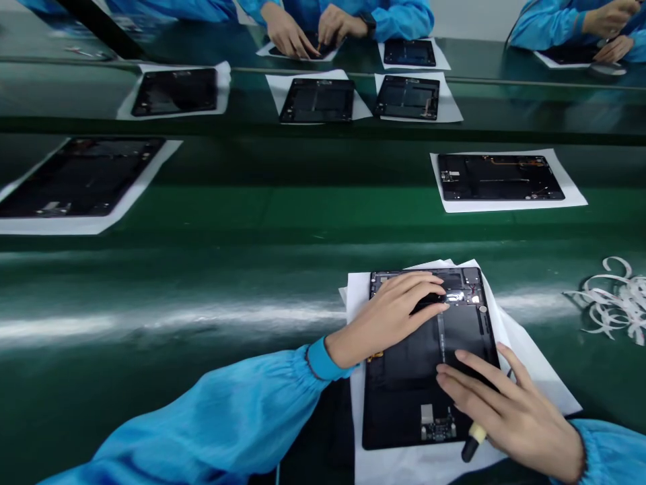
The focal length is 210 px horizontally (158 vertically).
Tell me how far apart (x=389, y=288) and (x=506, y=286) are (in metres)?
0.175

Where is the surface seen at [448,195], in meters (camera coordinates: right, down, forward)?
(0.209, -0.116, 0.331)

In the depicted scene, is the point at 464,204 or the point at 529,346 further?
the point at 464,204

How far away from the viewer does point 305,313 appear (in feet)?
1.052

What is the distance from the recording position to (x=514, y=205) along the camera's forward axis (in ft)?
0.908

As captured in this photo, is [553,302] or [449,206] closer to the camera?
[553,302]

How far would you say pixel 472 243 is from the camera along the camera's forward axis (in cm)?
27.2

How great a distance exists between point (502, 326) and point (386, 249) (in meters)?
0.213

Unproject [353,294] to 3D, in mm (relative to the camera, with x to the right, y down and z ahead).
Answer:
(38, 92, 296)

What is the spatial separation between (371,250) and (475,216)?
0.638ft

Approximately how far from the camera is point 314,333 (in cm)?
30.6

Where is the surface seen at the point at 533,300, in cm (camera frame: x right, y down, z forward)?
(27.5, 11.2, 20.5)

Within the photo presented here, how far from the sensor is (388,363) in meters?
0.246

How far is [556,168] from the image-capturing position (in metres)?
0.274

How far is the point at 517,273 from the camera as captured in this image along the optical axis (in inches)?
8.95

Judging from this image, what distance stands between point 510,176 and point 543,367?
1.374ft

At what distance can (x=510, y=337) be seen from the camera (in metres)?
0.194

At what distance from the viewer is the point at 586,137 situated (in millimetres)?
573

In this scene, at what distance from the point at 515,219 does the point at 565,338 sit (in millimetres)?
247

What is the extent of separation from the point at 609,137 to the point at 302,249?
150.7 centimetres
